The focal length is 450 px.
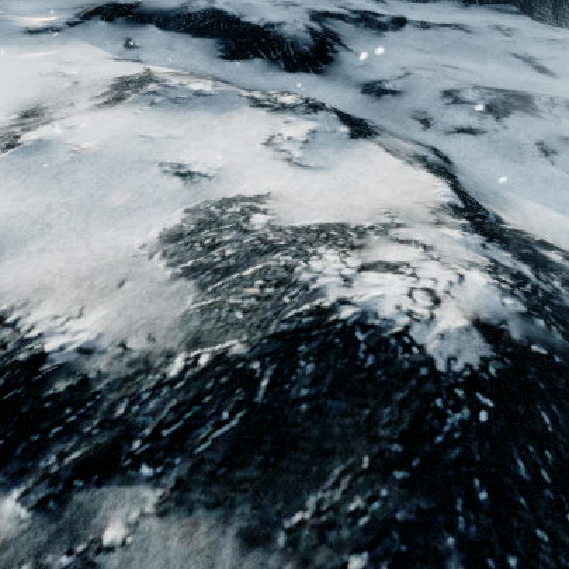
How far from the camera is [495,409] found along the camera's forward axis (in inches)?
67.4

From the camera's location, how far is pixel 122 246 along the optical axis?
300 cm

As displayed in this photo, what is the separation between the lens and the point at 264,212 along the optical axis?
10.2 feet

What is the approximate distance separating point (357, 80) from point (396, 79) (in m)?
0.63

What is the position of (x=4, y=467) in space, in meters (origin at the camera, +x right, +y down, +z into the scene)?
(-1.13, 0.75, 1.90)

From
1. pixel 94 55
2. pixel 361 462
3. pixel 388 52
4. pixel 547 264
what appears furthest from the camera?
pixel 388 52

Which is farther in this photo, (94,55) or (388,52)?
(388,52)

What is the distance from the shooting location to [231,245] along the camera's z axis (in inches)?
108

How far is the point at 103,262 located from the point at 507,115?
588 cm

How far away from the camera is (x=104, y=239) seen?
3.10 metres

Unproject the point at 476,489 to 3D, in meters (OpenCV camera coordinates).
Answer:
(0.69, 0.73, 1.53)

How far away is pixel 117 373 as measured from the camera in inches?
84.2

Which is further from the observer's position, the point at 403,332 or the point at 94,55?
the point at 94,55

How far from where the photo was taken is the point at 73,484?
1.82 meters

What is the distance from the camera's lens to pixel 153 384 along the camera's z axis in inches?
81.1

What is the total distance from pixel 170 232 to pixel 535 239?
9.18 ft

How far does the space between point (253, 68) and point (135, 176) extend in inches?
175

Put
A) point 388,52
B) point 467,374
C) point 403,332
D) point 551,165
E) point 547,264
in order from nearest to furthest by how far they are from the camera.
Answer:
point 467,374 → point 403,332 → point 547,264 → point 551,165 → point 388,52

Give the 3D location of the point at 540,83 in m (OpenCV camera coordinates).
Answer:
(4.88, -3.81, 8.35)

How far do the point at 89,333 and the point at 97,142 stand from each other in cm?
255

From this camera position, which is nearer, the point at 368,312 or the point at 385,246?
the point at 368,312

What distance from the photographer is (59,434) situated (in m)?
1.96

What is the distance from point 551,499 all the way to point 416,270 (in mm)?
1182
